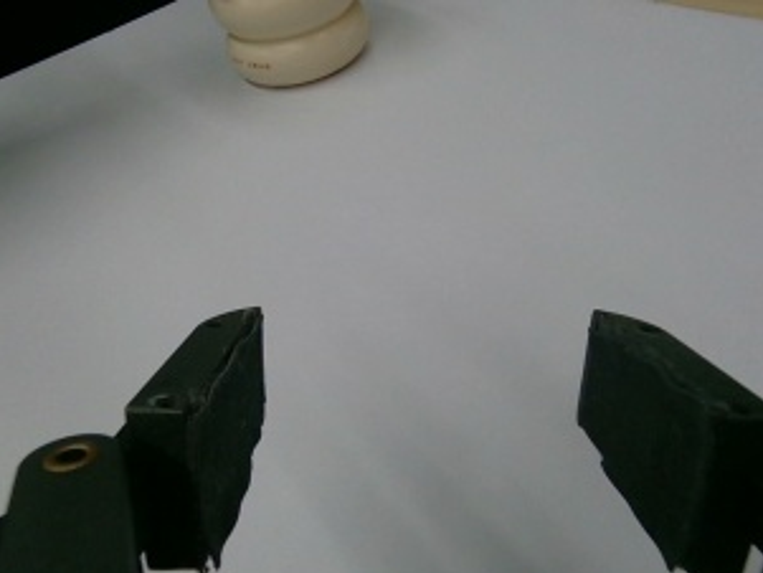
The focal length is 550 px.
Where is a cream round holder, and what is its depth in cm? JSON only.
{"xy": [297, 39], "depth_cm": 35.3}
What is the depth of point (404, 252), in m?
0.254
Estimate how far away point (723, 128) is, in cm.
26.6
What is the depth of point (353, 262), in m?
0.257
